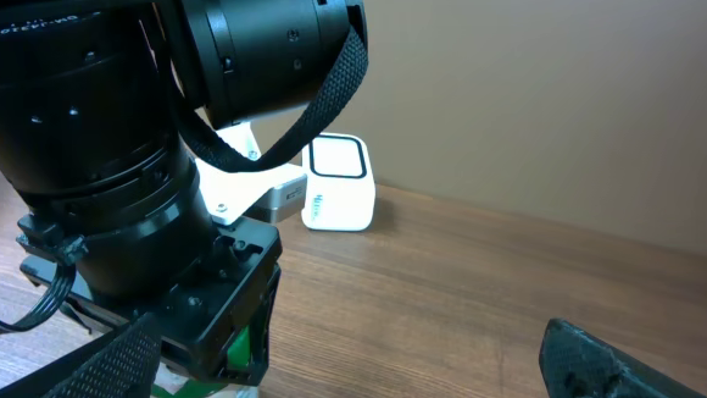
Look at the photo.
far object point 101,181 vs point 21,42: Point 101,181
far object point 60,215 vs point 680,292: Point 680,292
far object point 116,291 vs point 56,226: Point 116,291
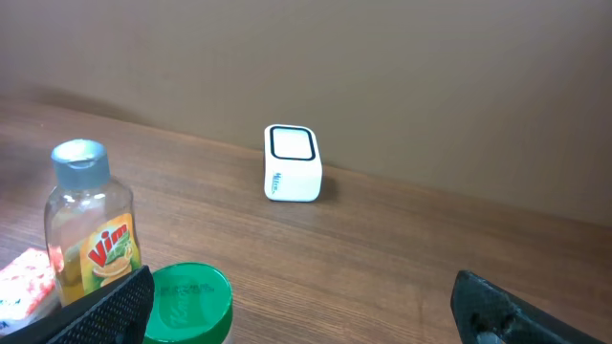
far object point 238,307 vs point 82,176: Point 238,307
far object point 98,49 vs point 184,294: Point 98,49
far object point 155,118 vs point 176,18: Point 155,118
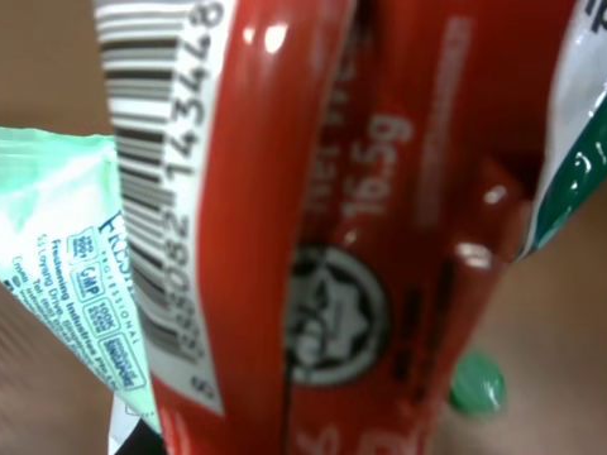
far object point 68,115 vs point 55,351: Point 68,115
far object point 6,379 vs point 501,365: Point 501,365
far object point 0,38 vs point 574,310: Point 574,310
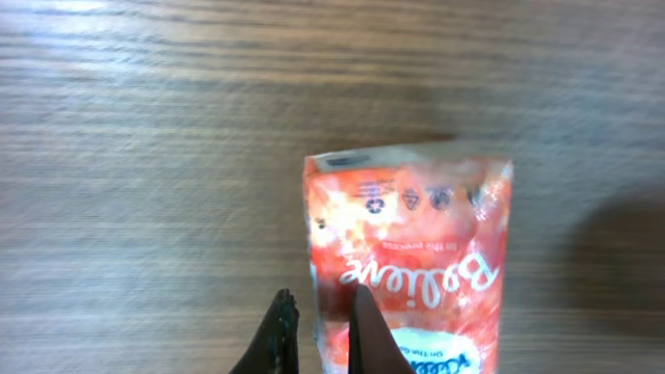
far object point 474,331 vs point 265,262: Point 265,262
